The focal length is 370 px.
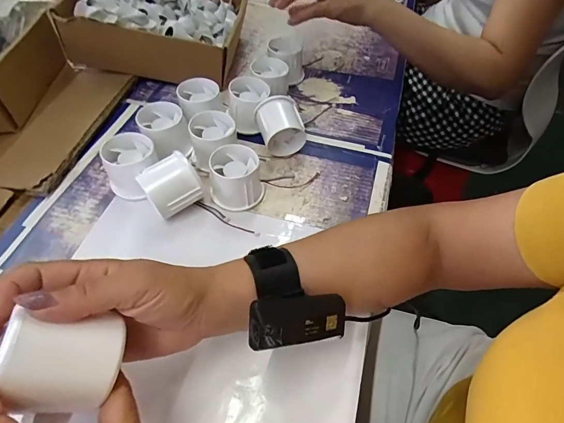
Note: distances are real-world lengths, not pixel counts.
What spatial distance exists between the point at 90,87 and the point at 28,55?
0.249 feet

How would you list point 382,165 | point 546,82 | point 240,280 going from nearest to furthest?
point 240,280, point 382,165, point 546,82

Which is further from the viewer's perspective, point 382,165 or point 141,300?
point 382,165

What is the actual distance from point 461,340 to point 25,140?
1.915ft

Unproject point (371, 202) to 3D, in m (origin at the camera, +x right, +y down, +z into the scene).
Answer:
(0.105, -0.011, 0.422)

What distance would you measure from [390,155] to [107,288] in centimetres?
36.0

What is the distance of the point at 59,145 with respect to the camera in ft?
1.519

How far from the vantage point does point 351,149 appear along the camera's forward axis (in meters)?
0.476

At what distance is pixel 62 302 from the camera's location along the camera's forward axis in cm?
21.4

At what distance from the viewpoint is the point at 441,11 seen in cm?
81.4

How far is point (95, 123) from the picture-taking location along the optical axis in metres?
0.491

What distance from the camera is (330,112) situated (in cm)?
51.5

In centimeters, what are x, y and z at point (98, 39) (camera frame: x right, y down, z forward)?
(-22.9, -21.8, 49.3)

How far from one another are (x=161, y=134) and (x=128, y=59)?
16.4 cm

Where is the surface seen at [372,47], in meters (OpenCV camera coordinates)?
(0.158, -0.283, 0.625)

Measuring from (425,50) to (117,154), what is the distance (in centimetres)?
45.3

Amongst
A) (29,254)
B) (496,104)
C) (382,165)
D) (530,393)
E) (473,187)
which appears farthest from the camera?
(473,187)

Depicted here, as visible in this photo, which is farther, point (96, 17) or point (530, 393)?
point (96, 17)

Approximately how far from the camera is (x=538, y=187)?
0.250 m

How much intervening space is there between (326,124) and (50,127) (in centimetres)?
34.3

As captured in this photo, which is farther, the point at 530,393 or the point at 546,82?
the point at 546,82

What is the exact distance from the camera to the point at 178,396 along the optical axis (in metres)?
0.309

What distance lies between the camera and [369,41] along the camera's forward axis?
634 mm
